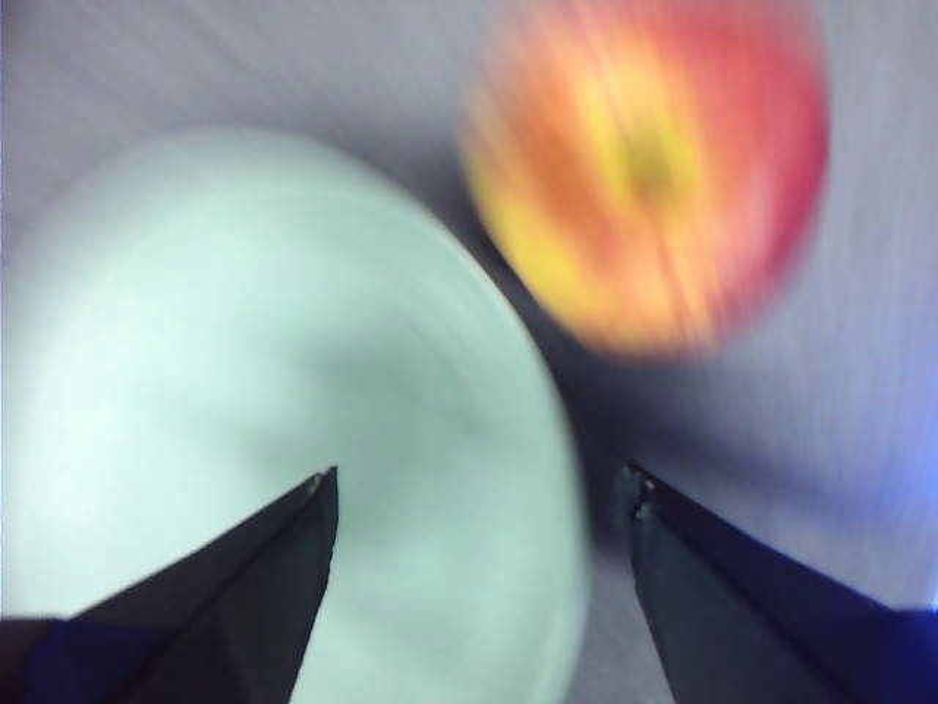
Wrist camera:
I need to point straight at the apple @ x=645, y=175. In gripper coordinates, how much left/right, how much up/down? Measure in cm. Right 3.0 centimeters, then up 5.9 centimeters.
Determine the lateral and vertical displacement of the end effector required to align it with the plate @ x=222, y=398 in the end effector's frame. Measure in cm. Left 8.6 centimeters, then down 2.1 centimeters.
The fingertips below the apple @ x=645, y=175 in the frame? Yes.
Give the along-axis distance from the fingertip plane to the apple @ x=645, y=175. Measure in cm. 1.1 centimeters.
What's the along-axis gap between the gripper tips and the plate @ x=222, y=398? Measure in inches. 3.5 inches.
